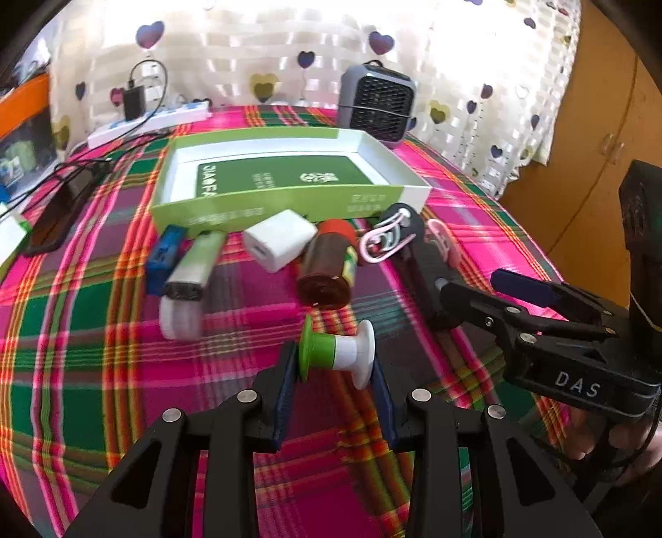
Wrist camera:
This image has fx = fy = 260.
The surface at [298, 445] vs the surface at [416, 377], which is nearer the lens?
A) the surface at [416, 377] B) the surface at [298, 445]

B) the surface at [298, 445]

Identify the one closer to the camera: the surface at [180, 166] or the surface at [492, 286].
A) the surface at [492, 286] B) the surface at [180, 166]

A) the surface at [492, 286]

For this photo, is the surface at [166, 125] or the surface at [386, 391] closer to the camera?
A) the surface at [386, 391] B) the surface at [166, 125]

A) the surface at [386, 391]

